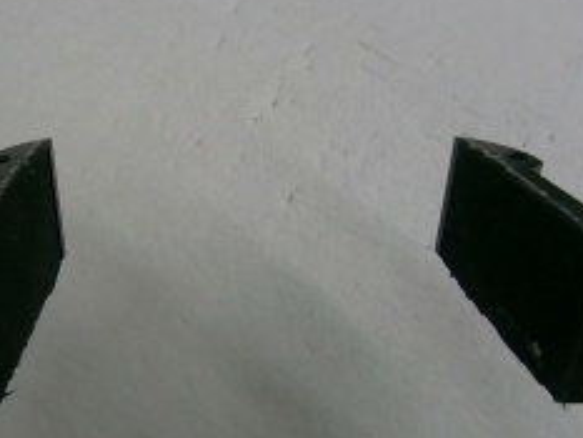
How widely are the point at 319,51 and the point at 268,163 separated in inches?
2.00

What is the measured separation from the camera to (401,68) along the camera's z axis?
182mm

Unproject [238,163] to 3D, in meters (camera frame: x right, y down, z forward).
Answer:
(-0.014, -0.015, 0.145)

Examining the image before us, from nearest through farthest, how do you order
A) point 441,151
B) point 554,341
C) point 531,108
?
point 554,341, point 441,151, point 531,108

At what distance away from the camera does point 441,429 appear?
0.123m

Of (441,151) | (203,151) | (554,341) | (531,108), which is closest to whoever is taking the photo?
(554,341)

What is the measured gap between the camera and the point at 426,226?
0.151m

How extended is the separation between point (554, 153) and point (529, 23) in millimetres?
63

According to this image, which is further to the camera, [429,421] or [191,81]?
[191,81]

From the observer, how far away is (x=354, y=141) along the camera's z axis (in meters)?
0.160

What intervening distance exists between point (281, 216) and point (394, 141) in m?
0.045

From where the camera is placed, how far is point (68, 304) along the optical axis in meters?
0.114

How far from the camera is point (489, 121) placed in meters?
0.178

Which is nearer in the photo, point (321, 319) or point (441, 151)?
point (321, 319)

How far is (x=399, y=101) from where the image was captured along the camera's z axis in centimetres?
17.3

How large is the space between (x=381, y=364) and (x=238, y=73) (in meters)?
0.091

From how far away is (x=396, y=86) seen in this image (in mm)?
176

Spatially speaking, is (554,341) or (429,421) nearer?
(554,341)

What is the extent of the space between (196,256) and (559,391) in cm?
7.6

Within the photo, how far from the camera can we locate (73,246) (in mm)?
121

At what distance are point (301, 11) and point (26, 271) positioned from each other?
5.37 inches

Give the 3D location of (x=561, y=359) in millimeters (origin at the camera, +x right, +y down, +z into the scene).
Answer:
(38, 20, 85)

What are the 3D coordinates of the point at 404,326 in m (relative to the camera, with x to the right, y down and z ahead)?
(0.025, 0.025, 0.133)
